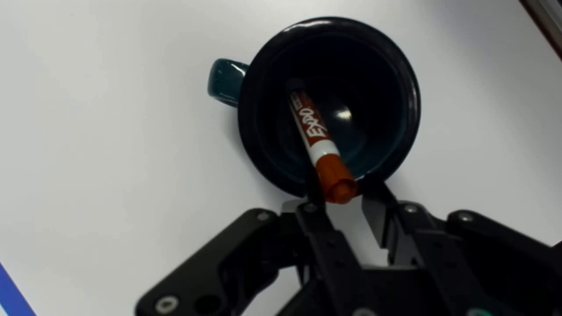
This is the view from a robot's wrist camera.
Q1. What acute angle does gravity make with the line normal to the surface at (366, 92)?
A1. 84 deg

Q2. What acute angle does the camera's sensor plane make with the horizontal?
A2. 5 deg

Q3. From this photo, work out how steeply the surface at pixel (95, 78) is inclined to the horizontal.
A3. 0 deg

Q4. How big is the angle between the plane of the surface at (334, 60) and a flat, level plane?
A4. 83 deg

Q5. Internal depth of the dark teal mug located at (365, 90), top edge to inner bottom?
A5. 8 cm

